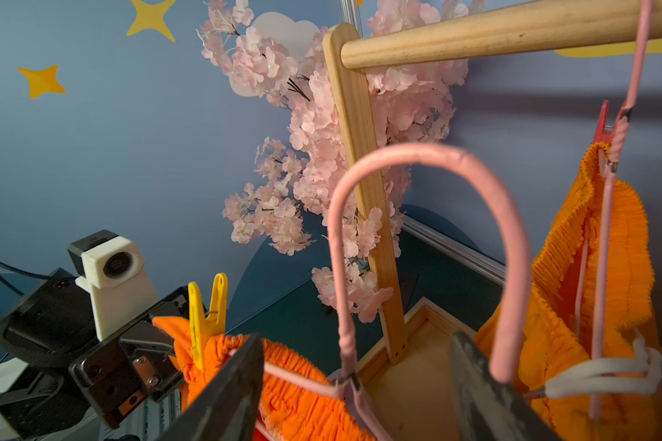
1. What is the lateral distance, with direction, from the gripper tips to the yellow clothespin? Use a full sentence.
Compared with the fingertips, the yellow clothespin sits off to the side by 0.117 meters to the left.
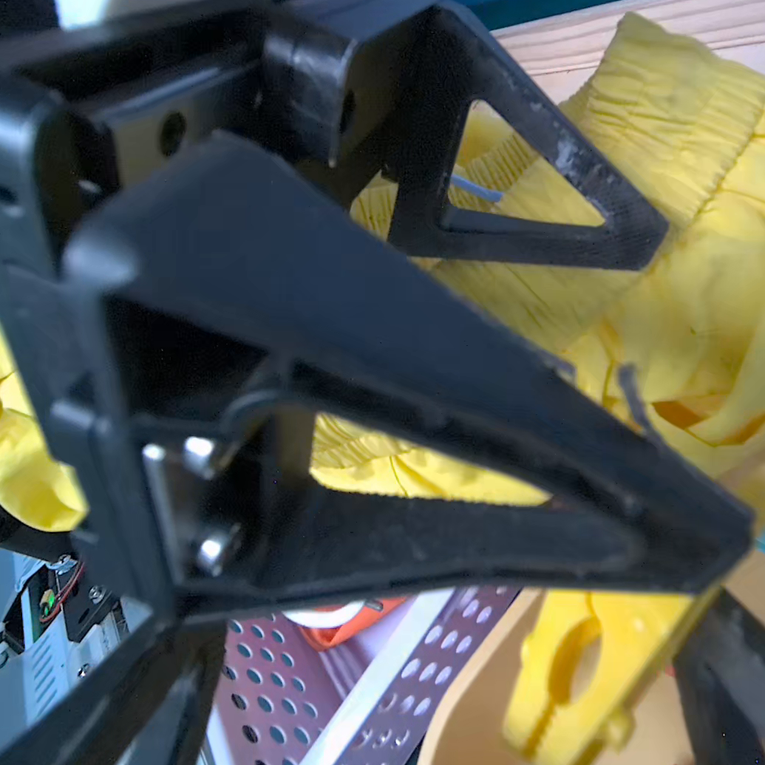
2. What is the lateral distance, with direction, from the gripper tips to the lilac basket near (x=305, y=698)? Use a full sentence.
Compared with the fingertips, the lilac basket sits off to the side by 0.071 meters to the left.
